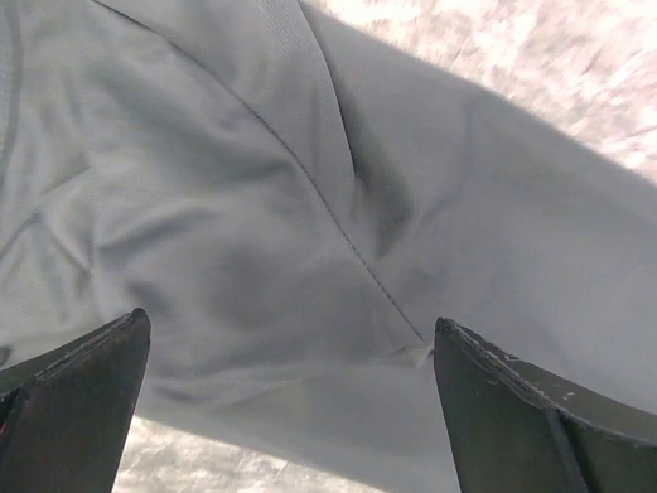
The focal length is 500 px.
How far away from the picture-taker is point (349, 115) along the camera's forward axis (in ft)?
0.711

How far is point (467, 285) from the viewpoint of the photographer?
0.832ft

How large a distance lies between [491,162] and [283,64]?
10.5cm

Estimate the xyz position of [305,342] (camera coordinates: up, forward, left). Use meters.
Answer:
(-0.049, 0.248, 0.012)

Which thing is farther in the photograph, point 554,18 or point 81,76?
point 554,18

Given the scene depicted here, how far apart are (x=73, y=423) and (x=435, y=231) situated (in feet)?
0.596

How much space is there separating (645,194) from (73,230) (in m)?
0.275

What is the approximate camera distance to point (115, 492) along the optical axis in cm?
25.8

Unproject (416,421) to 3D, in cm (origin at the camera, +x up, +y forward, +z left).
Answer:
(-9.9, 27.6, -5.0)

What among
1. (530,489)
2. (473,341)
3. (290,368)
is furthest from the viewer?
(290,368)

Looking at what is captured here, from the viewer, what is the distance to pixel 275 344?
9.67 inches

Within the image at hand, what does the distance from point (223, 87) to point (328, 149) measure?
0.051 meters

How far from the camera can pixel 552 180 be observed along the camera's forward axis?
24.3cm

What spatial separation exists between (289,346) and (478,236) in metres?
0.109

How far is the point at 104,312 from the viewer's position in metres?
0.224

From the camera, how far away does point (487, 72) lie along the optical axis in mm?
221

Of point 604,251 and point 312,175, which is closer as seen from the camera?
point 312,175

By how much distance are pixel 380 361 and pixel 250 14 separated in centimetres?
17.4

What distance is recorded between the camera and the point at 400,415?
0.895 ft

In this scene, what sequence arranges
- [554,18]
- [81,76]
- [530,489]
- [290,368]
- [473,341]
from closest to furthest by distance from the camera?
[530,489], [473,341], [81,76], [554,18], [290,368]

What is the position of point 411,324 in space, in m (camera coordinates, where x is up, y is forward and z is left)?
(-0.041, 0.255, -0.043)

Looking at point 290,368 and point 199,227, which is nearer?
point 199,227

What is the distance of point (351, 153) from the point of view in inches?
8.73
